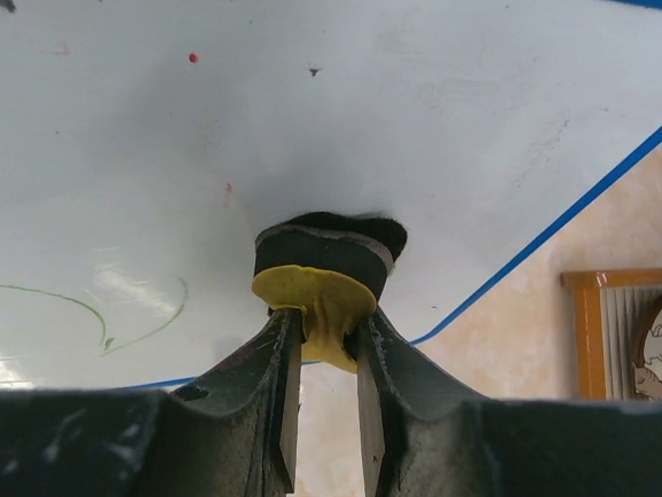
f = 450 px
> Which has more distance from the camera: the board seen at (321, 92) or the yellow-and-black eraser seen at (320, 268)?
yellow-and-black eraser
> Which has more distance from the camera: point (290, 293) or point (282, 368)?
point (290, 293)
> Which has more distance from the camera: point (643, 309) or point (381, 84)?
point (643, 309)
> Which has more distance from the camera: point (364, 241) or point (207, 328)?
point (207, 328)
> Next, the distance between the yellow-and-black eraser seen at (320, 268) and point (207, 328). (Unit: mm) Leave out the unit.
76
